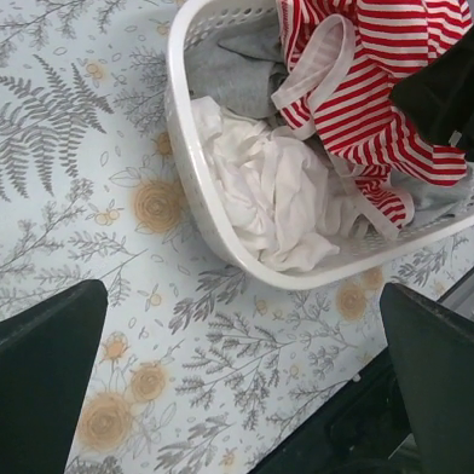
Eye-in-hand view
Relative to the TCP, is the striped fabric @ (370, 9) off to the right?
Yes.
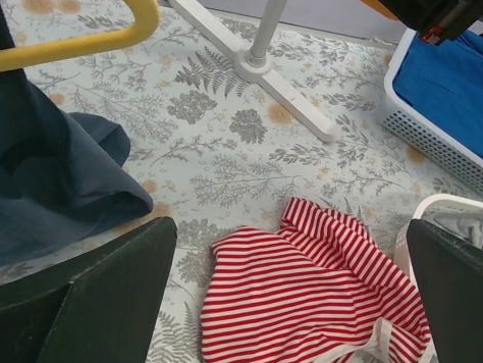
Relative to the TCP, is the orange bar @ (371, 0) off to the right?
Yes.
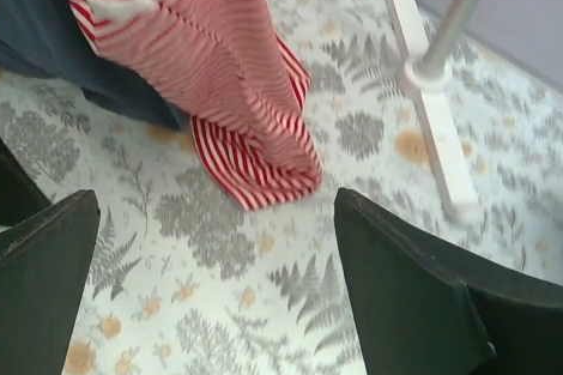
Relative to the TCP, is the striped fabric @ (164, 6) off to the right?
No.
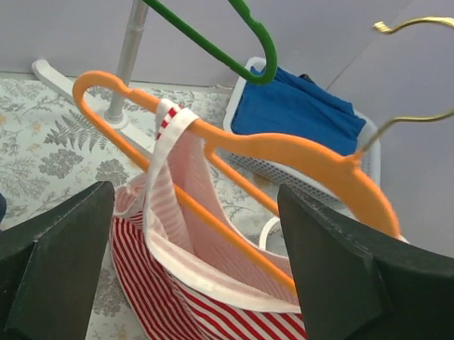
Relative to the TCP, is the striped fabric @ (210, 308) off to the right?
Yes.
